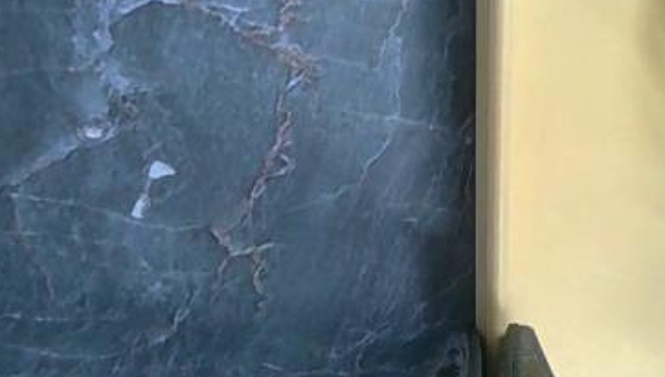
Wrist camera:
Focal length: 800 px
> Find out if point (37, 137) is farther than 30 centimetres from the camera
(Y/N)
N.
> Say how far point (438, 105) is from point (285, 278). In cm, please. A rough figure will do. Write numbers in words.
Four centimetres.
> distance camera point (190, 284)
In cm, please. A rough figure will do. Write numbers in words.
Thirteen centimetres.
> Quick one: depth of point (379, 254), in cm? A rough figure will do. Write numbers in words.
Fourteen centimetres.
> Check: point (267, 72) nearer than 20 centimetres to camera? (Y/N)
Y.
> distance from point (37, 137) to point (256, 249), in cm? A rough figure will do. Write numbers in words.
Three centimetres.
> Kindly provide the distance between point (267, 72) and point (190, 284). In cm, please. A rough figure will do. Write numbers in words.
Three centimetres.
